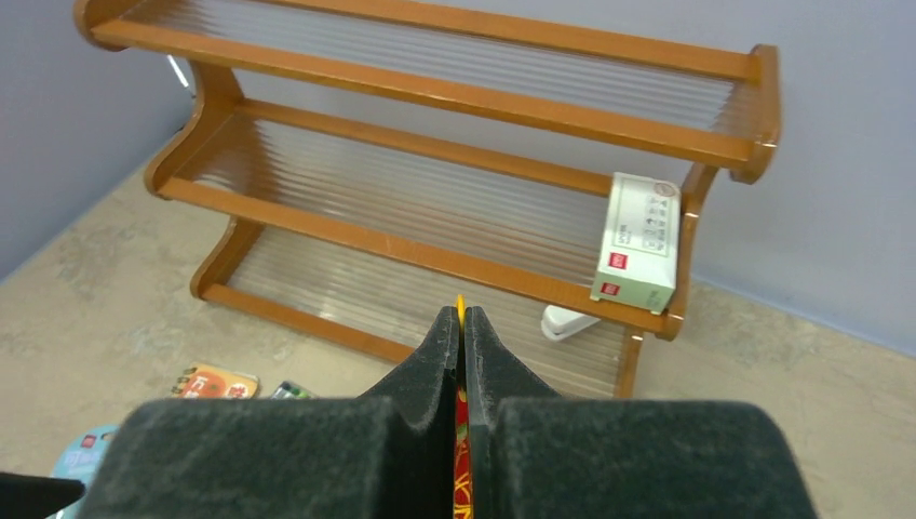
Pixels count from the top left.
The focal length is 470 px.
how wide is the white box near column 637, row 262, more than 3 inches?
Nope.
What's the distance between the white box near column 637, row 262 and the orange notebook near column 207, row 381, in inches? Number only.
17.4
